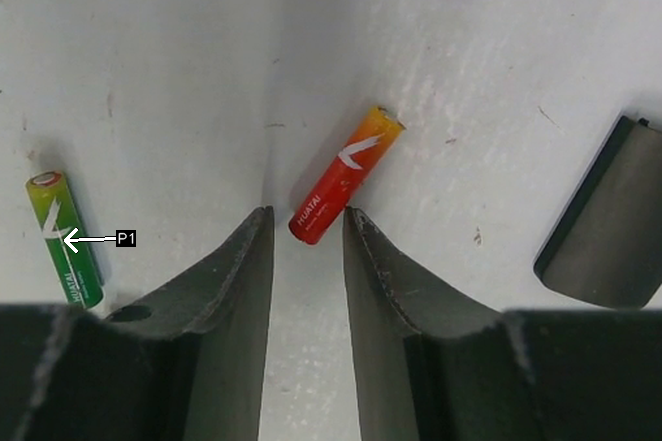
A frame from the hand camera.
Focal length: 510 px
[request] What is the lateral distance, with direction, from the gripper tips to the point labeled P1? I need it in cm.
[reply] 6.9 centimetres left
